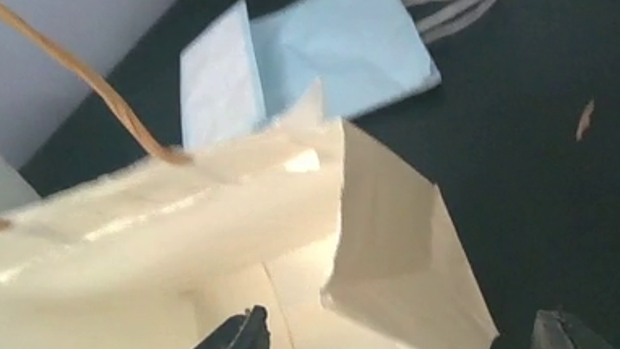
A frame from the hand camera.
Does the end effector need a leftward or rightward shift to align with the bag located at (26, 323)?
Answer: left
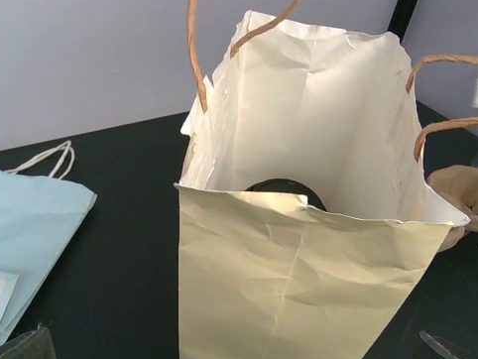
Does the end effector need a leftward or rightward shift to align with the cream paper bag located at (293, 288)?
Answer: right
